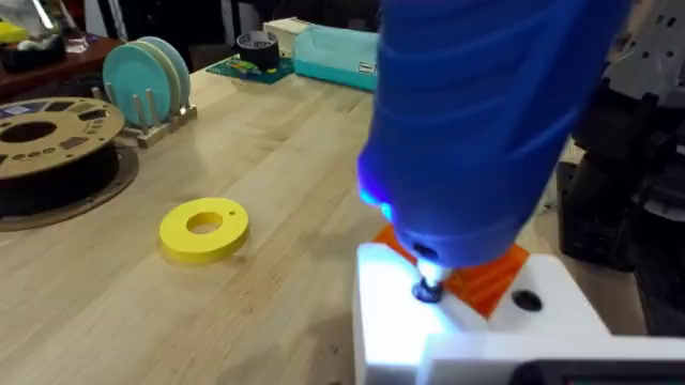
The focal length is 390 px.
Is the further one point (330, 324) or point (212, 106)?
point (212, 106)

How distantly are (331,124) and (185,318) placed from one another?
15.72 inches

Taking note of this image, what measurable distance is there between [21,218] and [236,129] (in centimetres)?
29.2

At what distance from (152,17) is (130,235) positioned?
1.76 meters

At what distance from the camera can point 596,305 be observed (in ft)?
1.18

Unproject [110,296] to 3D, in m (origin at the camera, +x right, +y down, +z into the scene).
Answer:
(-0.201, 0.088, 0.343)

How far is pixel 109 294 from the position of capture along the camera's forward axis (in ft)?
1.13

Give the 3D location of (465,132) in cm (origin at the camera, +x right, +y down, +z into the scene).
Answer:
(3.4, -1.8, 10.7)

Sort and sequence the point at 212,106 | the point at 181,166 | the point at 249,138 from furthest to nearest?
the point at 212,106 → the point at 249,138 → the point at 181,166

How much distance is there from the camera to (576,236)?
1.377 ft

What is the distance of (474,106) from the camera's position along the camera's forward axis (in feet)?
0.34

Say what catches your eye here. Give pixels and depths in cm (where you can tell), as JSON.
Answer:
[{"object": "white holder", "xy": [472, 337]}, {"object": "yellow ring", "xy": [204, 227]}, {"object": "brown spool", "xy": [48, 135], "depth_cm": 43.5}]

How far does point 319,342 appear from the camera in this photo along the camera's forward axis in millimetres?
315

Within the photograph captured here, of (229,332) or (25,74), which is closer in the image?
(229,332)

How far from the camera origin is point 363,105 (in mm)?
708

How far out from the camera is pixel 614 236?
41.7cm

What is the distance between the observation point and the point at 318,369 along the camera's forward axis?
29.6 centimetres

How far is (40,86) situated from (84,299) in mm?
1027
